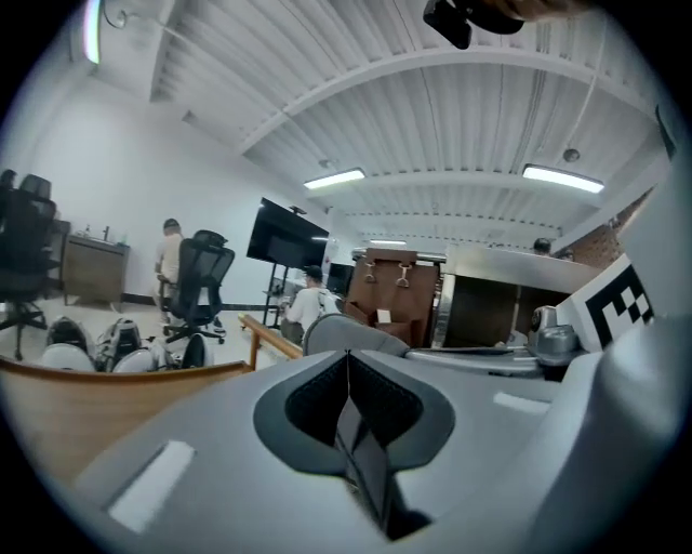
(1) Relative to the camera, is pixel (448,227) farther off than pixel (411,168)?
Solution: Yes
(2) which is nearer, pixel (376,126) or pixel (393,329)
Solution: pixel (393,329)
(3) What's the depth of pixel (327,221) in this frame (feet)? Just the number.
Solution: 13.9
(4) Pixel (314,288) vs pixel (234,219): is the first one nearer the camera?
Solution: Yes
